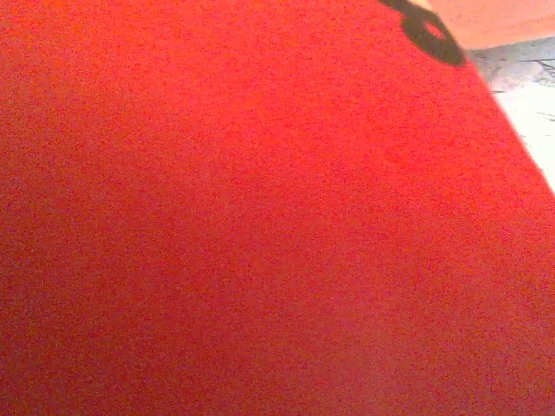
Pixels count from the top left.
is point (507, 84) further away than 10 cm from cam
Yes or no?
Yes
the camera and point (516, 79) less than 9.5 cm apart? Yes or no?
No
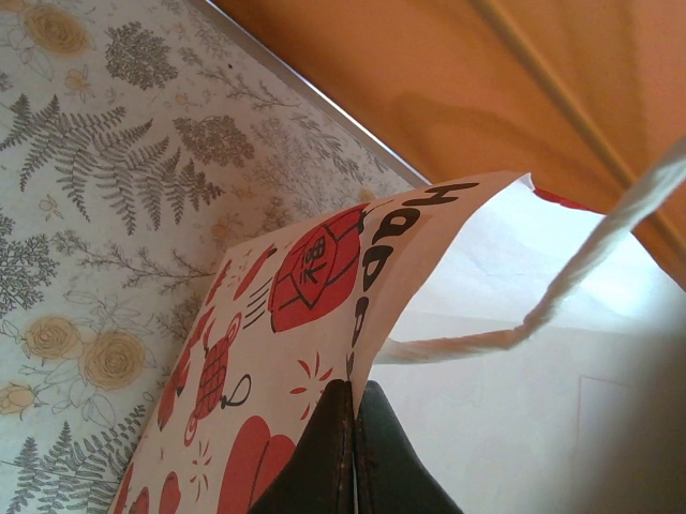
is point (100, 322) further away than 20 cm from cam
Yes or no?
Yes
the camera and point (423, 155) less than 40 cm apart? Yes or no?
No
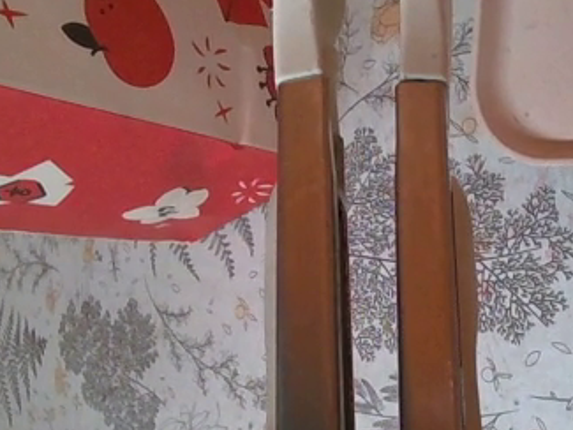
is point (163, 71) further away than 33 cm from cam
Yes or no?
No
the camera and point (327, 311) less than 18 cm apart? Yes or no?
Yes
